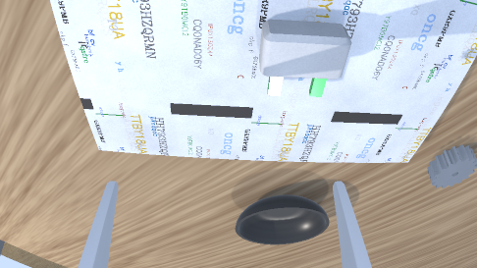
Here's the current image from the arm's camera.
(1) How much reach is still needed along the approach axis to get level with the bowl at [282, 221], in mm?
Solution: 76 mm
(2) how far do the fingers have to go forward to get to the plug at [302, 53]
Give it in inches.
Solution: 1.8 in
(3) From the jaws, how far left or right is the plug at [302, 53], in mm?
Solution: right: 33 mm
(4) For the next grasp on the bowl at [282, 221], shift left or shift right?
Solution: right
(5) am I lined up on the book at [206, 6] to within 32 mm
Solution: nope
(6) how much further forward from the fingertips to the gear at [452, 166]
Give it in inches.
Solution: 2.4 in
